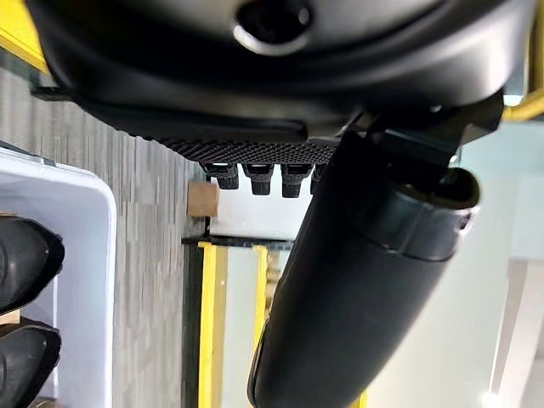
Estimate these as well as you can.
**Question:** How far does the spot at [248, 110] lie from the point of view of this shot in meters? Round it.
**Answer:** 0.06

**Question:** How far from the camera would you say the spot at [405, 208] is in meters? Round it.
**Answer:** 0.06

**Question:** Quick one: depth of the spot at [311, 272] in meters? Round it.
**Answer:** 0.08

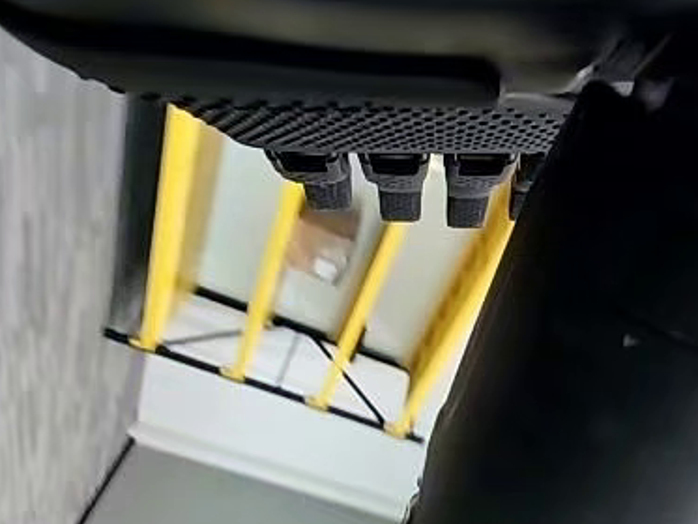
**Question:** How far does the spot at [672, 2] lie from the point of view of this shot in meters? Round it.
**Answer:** 0.05

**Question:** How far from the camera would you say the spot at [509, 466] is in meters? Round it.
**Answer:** 0.08

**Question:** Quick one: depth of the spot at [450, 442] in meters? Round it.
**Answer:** 0.09

